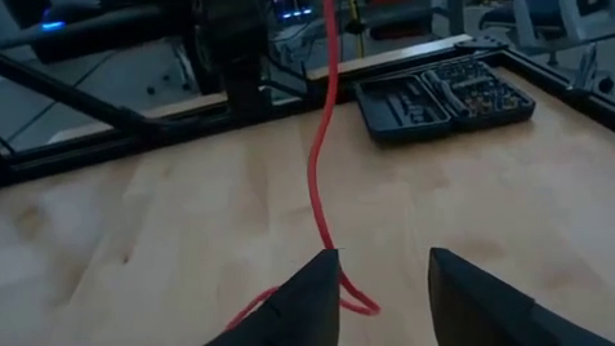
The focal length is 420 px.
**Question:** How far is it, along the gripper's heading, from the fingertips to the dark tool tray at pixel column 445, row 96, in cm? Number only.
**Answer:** 40.3

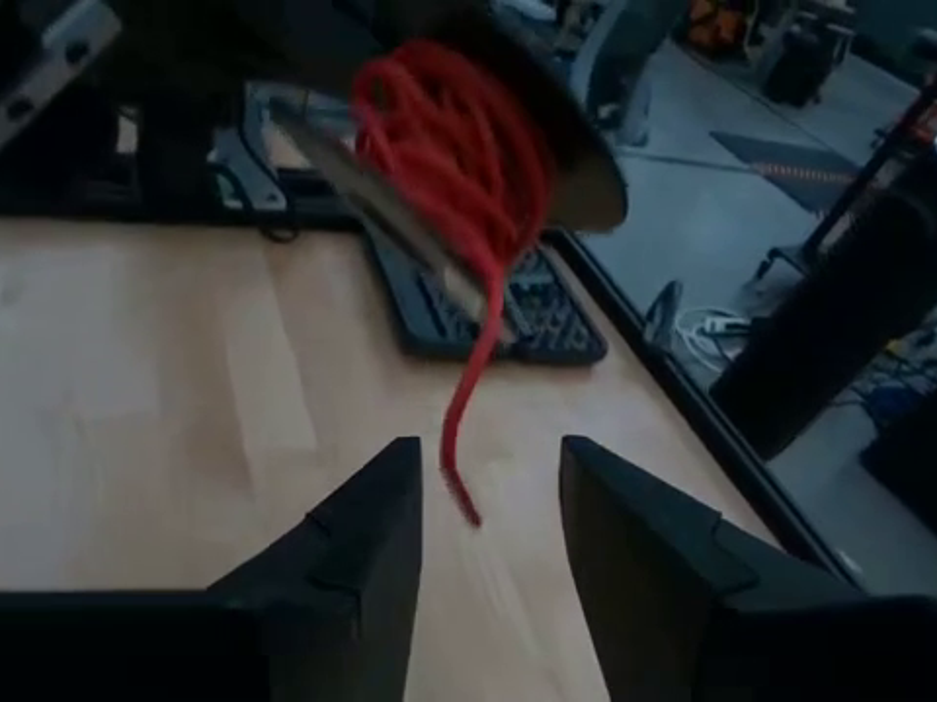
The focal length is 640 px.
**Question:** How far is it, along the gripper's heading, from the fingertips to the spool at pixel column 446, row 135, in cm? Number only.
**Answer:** 4.3

